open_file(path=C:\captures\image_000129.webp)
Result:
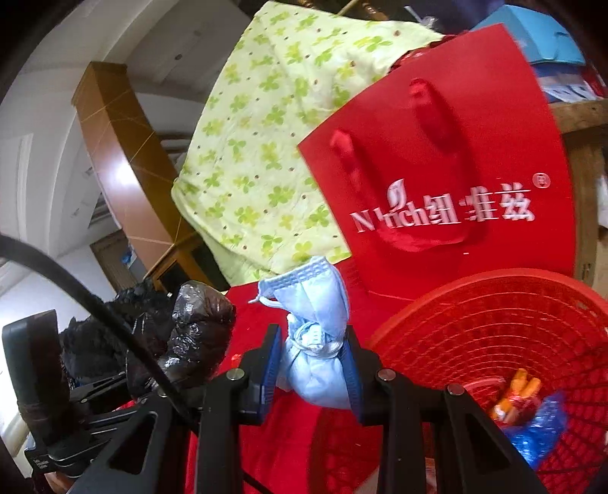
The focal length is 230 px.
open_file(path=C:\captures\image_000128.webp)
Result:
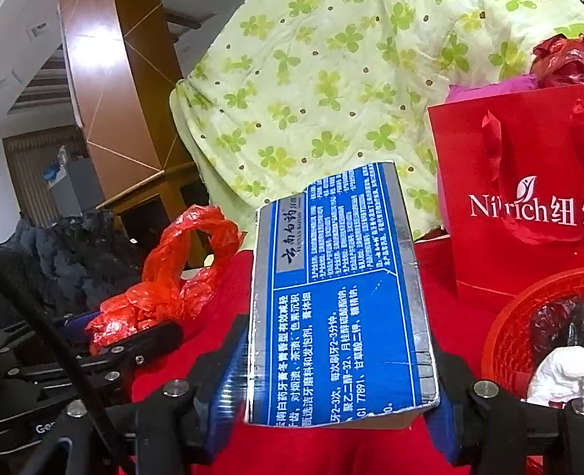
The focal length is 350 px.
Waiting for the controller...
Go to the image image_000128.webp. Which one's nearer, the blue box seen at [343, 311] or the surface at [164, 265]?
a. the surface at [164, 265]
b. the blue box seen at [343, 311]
b
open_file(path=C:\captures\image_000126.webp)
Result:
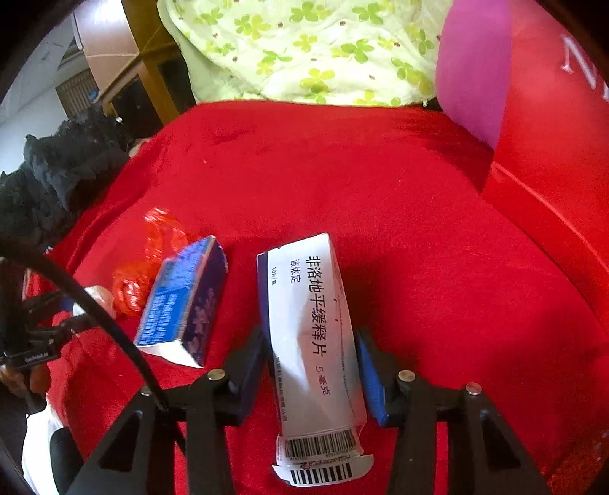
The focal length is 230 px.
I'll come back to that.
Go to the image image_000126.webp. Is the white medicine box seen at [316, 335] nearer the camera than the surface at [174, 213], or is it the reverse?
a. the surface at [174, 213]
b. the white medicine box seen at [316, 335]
b
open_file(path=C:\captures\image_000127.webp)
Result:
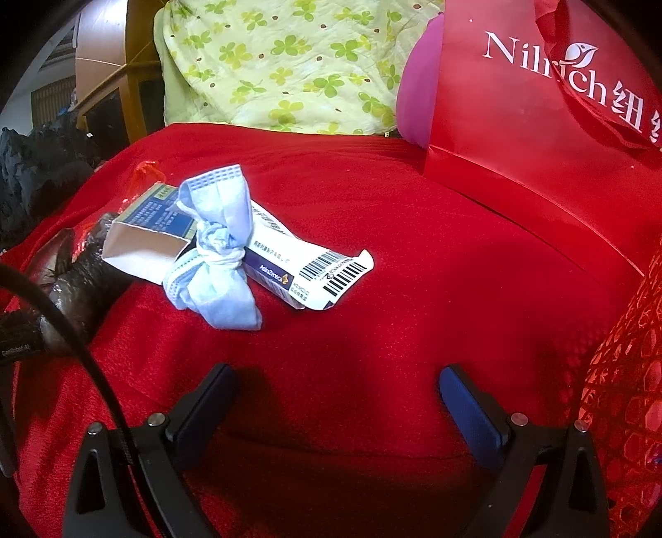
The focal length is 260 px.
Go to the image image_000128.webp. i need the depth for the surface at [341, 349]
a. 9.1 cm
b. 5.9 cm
a
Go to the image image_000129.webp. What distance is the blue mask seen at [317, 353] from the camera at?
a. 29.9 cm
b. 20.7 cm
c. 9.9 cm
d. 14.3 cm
c
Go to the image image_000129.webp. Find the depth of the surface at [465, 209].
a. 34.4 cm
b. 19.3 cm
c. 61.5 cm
b
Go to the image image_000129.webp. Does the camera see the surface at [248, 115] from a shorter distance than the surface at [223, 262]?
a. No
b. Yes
b
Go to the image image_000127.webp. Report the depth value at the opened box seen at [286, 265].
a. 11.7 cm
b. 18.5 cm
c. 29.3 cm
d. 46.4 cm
a
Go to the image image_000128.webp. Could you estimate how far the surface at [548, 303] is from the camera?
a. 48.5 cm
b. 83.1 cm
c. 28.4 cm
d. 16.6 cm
c
